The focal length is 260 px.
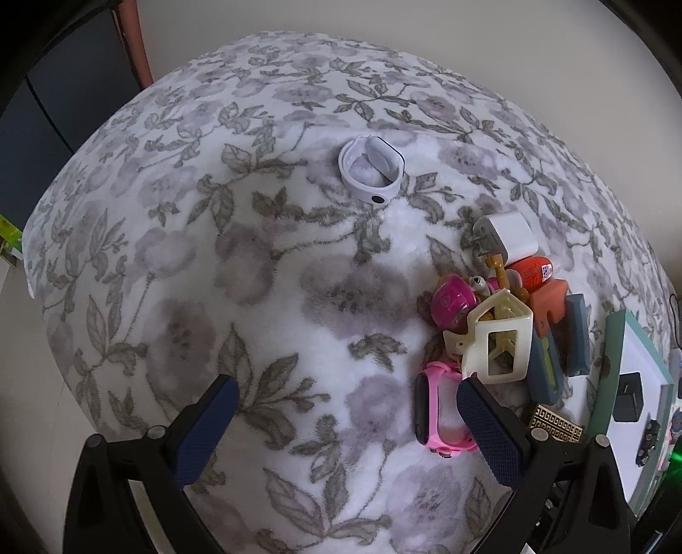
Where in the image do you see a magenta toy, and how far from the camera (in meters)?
(452, 303), 0.137 meters

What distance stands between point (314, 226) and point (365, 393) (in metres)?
0.116

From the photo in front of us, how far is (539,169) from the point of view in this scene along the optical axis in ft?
0.766

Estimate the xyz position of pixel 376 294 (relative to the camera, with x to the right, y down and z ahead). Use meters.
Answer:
(0.020, -0.004, 0.168)

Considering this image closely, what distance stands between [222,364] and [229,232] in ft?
0.309

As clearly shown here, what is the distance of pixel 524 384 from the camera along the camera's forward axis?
15.7cm

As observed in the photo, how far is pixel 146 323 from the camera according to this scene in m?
0.149

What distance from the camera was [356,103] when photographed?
0.236 meters

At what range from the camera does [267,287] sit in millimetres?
164

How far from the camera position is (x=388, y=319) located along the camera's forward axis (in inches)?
6.47

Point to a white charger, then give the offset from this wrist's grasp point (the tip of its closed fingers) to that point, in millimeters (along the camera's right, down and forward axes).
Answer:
[507,235], offset (121, -83, 33)

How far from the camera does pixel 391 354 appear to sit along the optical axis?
158 mm

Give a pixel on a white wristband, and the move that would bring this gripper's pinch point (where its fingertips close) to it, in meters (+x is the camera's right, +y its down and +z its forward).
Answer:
(371, 171), offset (0.022, -0.143, 0.070)

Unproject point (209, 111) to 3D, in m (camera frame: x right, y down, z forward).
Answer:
(-0.164, -0.226, 0.223)

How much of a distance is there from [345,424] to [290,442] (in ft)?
0.114

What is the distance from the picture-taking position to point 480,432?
0.083 meters

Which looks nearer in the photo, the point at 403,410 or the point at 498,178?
the point at 403,410

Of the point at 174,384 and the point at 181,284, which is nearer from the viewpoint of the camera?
the point at 174,384

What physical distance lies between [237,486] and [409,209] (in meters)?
0.232

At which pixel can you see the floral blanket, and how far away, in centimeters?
(213, 256), 16.8 centimeters

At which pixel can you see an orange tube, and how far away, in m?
(533, 273), 0.162 m

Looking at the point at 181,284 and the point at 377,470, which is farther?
the point at 181,284

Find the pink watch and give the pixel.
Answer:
[439,409]
